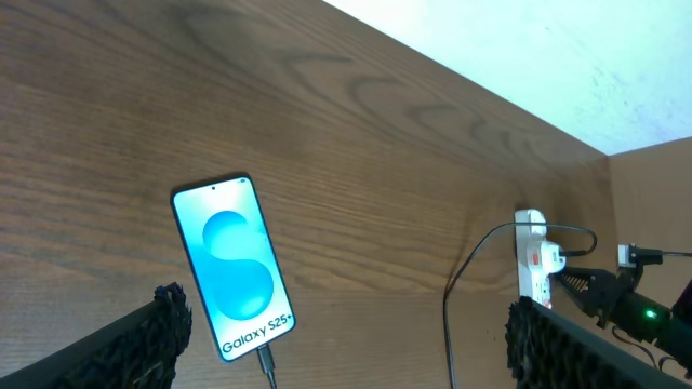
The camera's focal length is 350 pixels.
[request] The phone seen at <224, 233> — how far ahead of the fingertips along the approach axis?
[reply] 20.0 centimeters
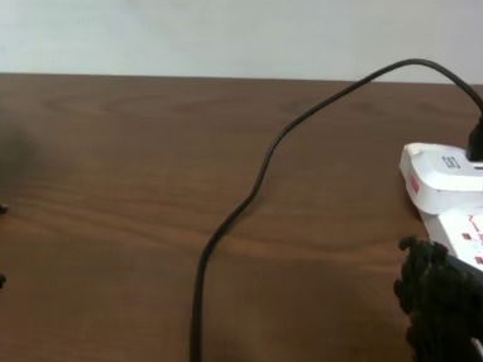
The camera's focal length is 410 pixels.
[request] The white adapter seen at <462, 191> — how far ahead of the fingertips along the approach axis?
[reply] 18.0 centimeters
